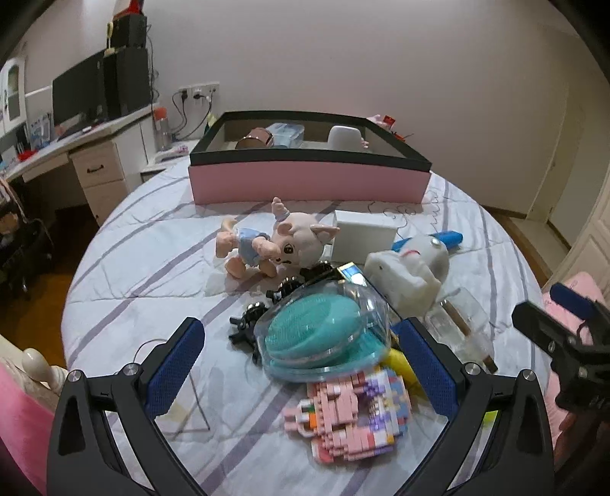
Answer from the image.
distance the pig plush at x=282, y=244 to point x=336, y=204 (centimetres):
12.1
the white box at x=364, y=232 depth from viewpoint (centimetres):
17.5
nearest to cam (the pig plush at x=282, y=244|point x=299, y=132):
pig plush at x=282, y=244
